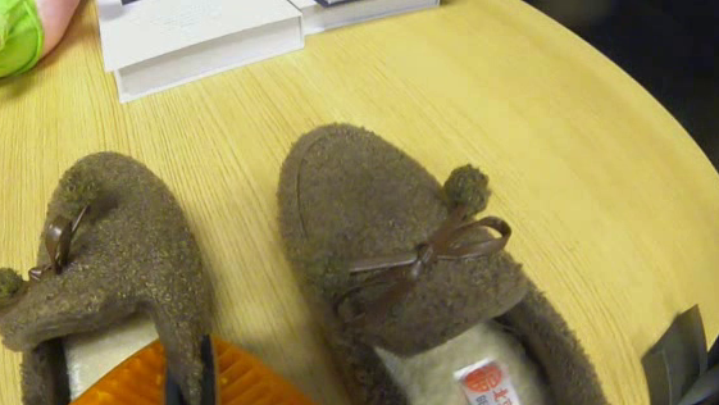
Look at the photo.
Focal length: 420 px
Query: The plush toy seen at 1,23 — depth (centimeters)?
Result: 21.7 centimeters.
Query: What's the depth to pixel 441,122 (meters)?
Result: 0.287 meters.
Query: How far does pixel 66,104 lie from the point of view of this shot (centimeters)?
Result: 27.9 centimeters.
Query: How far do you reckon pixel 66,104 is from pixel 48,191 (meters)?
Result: 0.108 meters.
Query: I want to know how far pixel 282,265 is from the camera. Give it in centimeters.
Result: 21.8 centimeters.
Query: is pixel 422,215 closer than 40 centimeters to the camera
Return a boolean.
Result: True
